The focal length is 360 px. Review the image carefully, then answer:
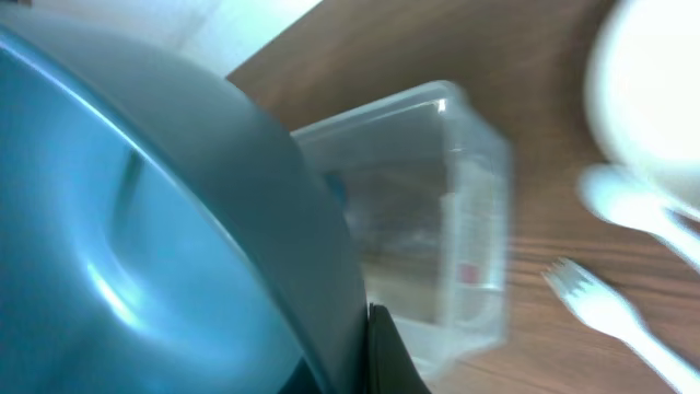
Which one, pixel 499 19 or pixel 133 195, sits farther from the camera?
pixel 499 19

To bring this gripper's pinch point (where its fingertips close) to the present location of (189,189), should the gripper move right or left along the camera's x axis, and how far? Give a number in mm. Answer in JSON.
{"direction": "left", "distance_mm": 23}

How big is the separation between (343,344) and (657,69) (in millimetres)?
256

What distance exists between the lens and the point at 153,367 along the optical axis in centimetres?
14.5

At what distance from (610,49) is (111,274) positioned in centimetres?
27.6

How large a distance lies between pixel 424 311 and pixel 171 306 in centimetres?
23.6

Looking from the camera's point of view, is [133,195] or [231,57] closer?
[133,195]

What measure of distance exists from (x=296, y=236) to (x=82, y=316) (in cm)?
13.2

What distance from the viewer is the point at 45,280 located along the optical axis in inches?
5.47

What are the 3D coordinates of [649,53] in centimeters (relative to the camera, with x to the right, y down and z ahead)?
(17.6, -8.3, 20.5)

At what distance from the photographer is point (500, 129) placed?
306 mm

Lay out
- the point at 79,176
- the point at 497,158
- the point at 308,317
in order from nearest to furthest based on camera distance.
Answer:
the point at 308,317
the point at 79,176
the point at 497,158

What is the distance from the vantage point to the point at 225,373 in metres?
0.143

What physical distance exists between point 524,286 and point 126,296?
256 millimetres

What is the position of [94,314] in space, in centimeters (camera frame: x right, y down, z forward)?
(-10.6, 5.0, 14.7)

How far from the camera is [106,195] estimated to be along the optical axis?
5.53 inches

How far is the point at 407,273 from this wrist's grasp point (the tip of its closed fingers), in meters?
0.264

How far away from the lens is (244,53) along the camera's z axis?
76.3 centimetres

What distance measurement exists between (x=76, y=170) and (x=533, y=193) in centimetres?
28.6

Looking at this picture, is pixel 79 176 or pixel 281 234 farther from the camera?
pixel 79 176

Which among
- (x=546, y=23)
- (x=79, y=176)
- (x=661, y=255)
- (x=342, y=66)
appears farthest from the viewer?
(x=342, y=66)

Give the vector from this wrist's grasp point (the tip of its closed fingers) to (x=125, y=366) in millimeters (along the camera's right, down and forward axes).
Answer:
(-91, 35, 50)

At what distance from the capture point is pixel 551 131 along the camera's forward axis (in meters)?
0.275

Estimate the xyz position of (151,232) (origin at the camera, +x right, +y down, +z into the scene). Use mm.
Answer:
(-79, 15, 142)

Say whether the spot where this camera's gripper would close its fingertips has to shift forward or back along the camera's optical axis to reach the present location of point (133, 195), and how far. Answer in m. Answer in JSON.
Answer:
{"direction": "forward", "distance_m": 0.045}

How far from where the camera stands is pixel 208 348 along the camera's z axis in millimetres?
146

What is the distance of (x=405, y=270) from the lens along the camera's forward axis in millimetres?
351
